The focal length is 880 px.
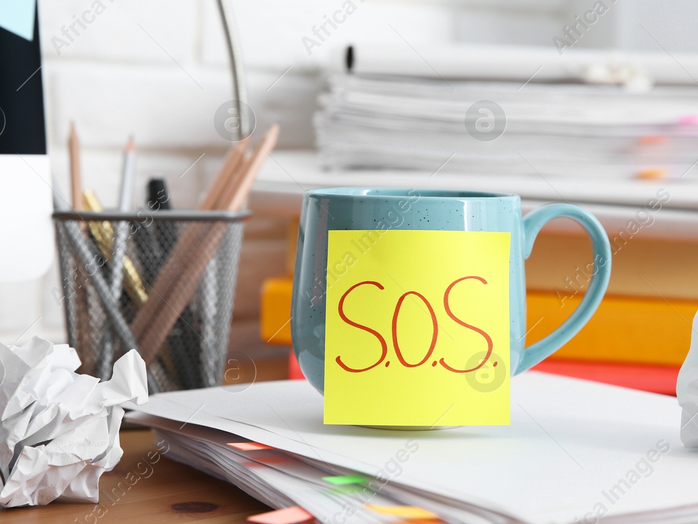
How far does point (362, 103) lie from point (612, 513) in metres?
0.54

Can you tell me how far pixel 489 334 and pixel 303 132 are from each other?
579 mm

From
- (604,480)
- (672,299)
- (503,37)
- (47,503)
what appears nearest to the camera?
(604,480)

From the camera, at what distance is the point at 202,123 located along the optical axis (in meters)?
0.91

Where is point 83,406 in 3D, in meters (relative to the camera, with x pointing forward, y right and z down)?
(0.44, -0.13, 0.07)

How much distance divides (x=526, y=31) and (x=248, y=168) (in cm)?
64

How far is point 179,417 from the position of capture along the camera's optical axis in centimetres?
48

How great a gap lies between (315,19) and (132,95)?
234 mm

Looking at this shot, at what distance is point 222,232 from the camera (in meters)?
0.63

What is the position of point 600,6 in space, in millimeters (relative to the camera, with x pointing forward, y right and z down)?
(1139, 330, -335)

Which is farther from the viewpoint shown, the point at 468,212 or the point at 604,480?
the point at 468,212

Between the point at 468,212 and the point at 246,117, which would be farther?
the point at 246,117

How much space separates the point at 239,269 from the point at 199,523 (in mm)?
540

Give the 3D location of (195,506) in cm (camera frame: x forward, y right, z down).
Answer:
(44, -8, 12)

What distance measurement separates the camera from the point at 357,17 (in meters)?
1.01

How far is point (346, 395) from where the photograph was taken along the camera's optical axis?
45 centimetres

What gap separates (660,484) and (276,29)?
713 millimetres

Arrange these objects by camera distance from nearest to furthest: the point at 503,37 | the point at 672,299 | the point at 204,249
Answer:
the point at 204,249 < the point at 672,299 < the point at 503,37

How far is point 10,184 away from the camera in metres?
0.55

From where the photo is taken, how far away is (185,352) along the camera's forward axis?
64 centimetres

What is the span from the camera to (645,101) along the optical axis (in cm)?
80

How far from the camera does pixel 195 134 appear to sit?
0.91 m
